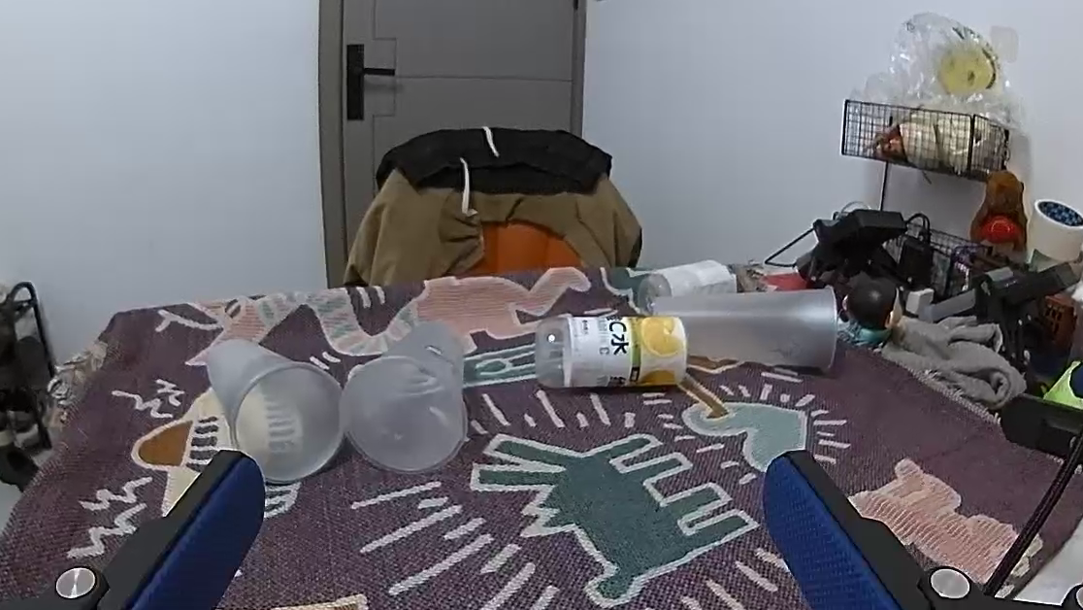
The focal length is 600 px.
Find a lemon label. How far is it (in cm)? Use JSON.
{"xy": [604, 351], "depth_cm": 49.7}
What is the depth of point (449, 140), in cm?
127.4
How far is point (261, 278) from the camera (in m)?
1.788
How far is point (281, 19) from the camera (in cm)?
158.3
